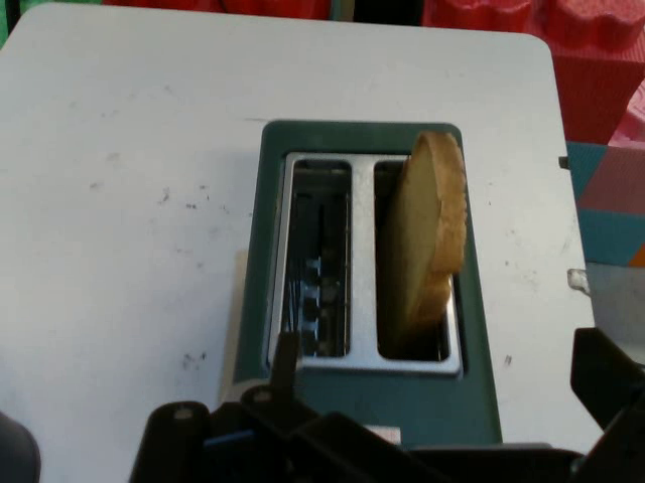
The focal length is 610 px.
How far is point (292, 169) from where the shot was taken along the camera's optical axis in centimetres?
36.1

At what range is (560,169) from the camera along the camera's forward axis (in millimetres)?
577

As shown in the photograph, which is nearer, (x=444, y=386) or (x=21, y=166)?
(x=444, y=386)

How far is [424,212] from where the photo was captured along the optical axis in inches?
11.99

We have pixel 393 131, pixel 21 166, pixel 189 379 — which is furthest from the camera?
pixel 21 166

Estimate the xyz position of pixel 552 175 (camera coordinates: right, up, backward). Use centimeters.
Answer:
(21.4, 6.1, -57.3)

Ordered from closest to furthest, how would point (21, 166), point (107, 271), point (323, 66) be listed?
point (107, 271) < point (21, 166) < point (323, 66)

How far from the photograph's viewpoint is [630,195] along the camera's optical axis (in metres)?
1.030

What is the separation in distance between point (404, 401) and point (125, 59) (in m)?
0.529

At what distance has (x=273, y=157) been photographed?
14.47 inches

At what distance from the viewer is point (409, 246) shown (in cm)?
32.6

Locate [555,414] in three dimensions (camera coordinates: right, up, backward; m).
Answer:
(0.167, -0.124, -0.440)

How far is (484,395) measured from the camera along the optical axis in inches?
11.07

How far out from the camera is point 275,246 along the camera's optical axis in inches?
12.97

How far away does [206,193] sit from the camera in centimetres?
55.3

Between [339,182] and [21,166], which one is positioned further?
[21,166]

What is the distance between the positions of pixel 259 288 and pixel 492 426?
12.9 centimetres

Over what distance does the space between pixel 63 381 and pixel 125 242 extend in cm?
12.7

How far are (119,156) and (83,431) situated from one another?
26.1cm

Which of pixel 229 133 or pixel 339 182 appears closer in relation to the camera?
pixel 339 182

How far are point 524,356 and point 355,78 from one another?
34.0cm

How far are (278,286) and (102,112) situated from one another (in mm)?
391

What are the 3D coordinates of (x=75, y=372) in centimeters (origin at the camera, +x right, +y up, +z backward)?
(-18.3, -9.8, -45.3)
